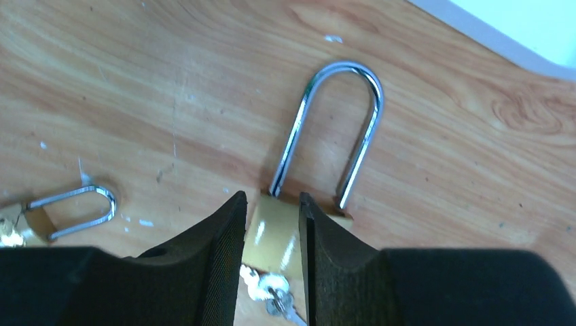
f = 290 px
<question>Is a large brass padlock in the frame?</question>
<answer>Yes</answer>
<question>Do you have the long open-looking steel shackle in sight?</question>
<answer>Yes</answer>
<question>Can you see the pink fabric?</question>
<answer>No</answer>
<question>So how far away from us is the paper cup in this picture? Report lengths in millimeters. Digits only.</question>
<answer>Not visible</answer>
